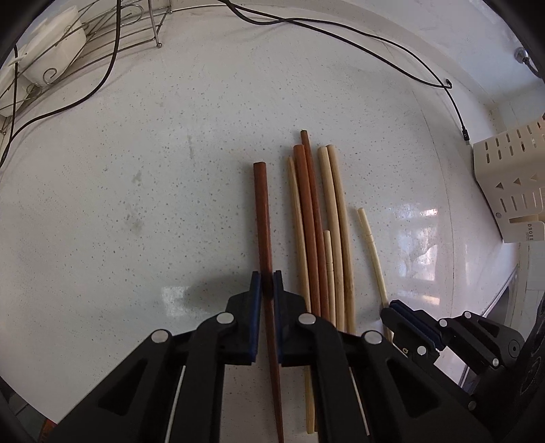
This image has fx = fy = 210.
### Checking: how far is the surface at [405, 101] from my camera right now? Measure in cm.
roughly 17.1 centimetres

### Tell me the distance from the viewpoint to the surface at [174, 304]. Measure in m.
roughly 0.120 metres

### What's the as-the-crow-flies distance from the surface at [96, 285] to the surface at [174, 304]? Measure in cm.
roughly 6.6 centimetres

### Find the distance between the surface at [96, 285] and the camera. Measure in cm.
roughly 11.0 centimetres

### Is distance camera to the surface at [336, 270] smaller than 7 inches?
yes

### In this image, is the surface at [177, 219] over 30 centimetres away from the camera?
no

